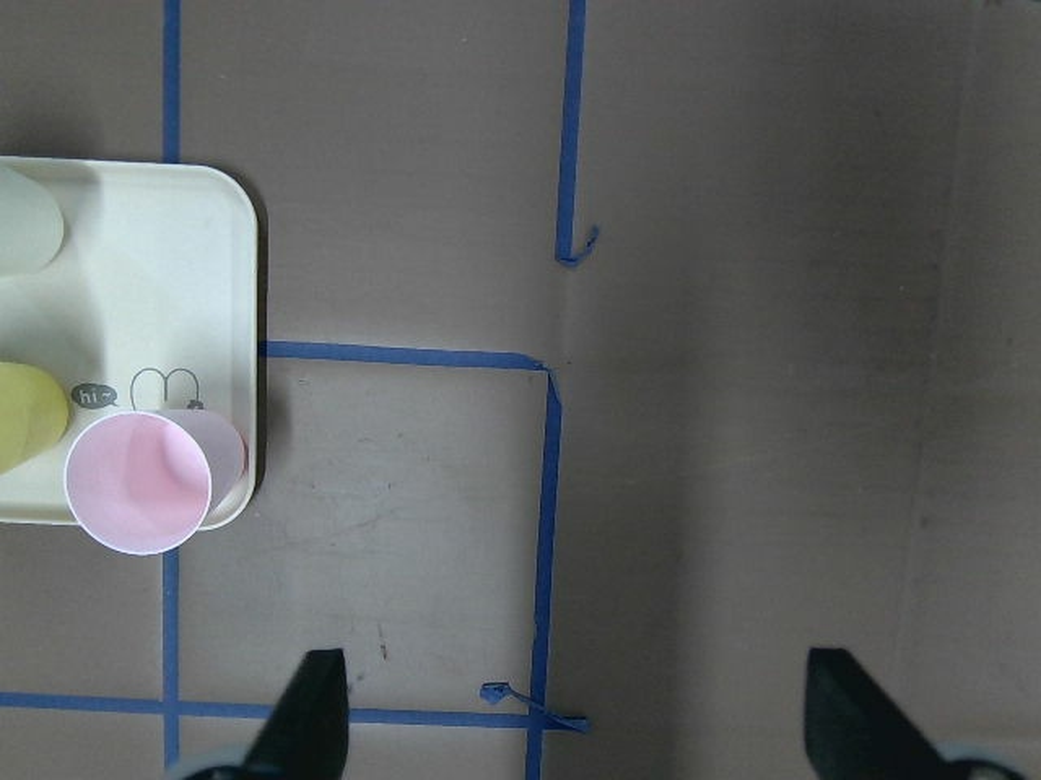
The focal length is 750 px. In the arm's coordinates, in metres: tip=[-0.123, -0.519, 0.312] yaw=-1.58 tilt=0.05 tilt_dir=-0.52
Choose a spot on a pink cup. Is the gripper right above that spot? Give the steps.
Pink cup: pixel (143, 480)
Spot straight below the gripper: (535, 450)
Error right in the picture ≈ -0.234 m
Error up in the picture ≈ -0.007 m
Picture right, in the arm's axes = (cos(yaw), sin(yaw)) = (cos(-1.58), sin(-1.58)) = (-0.009, -1.000)
Picture up, in the arm's axes = (-sin(yaw), cos(yaw)) = (1.000, -0.009)
Move = error right × picture right + error up × picture up = -0.234 × (-0.009, -1.000) + (-0.007) × (1.000, -0.009) = (-0.005, 0.234) m
Goal = tip + move = (-0.123, -0.519) + (-0.005, 0.234) = (-0.128, -0.285) m
Distance to move = √((-0.005)² + 0.234²) = 0.234 m
Lined up (within 0.02 m)? 0.234 ≥ 0.02, so no
